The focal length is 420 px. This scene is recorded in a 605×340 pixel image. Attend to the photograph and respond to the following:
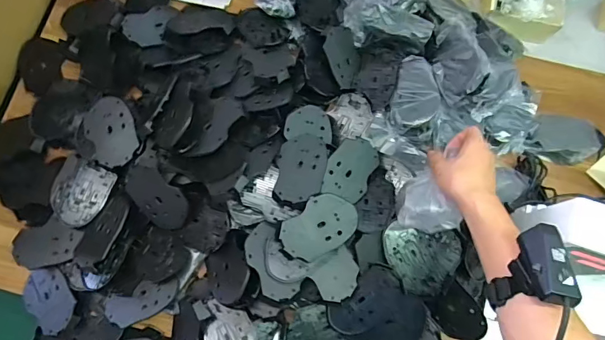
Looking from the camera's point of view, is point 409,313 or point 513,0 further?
point 513,0

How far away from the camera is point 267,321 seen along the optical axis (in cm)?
59.5

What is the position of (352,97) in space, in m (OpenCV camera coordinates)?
(0.082, -0.118, 0.680)

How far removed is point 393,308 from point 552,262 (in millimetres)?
271

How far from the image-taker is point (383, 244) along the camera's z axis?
59.8 centimetres

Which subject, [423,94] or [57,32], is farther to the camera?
[57,32]

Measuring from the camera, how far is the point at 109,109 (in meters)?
0.66

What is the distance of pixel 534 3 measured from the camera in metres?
0.72

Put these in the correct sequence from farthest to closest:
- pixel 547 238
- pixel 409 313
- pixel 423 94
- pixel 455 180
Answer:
pixel 423 94
pixel 409 313
pixel 455 180
pixel 547 238

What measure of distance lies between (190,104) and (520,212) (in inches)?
19.45

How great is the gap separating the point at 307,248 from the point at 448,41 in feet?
1.33

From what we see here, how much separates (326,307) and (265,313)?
8.7 centimetres

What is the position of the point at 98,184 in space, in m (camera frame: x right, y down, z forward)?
(-0.320, 0.022, 0.653)

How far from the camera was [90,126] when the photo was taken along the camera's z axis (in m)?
0.66

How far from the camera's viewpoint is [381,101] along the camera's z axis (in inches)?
26.55

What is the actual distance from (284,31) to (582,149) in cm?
51.1

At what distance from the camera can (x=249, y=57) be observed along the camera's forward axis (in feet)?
2.20

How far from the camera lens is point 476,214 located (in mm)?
461

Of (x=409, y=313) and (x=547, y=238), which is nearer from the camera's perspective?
(x=547, y=238)

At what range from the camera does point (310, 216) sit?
0.58 m

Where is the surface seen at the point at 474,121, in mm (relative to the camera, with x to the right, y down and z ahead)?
(273, -77, 659)

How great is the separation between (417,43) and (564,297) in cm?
43.7

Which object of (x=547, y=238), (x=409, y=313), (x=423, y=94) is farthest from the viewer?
(x=423, y=94)
